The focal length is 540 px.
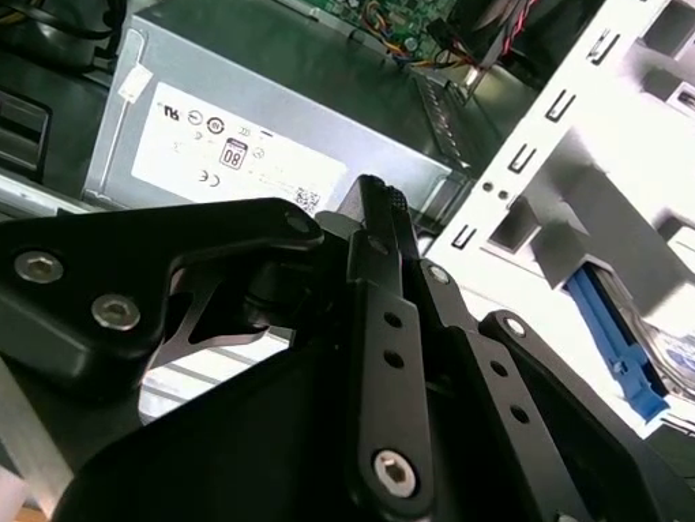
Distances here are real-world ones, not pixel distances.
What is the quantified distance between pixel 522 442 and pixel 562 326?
0.42m

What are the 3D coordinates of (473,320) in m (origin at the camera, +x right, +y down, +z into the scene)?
(0.027, 0.013, 0.116)

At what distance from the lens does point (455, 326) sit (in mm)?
104

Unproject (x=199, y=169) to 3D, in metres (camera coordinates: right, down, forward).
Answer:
(-0.059, -0.037, 0.214)

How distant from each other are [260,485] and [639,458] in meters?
0.06

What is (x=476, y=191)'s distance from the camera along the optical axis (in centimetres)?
20.1

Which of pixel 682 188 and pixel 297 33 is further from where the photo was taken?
pixel 682 188

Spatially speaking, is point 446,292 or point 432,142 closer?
point 446,292

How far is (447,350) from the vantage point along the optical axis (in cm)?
10.1

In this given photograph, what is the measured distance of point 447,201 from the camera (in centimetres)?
22.0

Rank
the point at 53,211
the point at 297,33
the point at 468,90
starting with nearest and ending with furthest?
1. the point at 53,211
2. the point at 297,33
3. the point at 468,90

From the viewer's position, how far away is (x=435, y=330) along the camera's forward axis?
10.7cm

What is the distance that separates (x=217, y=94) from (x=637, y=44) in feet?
0.89

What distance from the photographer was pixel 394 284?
11.0 centimetres

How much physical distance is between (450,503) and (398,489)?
14mm

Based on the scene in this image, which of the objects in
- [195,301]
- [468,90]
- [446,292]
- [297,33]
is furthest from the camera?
[468,90]

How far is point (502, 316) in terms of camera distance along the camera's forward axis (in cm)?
12.0

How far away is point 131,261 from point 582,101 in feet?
0.52

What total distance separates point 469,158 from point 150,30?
136 millimetres

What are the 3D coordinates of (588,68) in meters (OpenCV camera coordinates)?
(0.079, -0.063, 0.176)

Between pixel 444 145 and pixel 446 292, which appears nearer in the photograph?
pixel 446 292

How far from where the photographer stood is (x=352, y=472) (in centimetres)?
6.2

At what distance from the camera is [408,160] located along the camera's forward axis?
211 mm
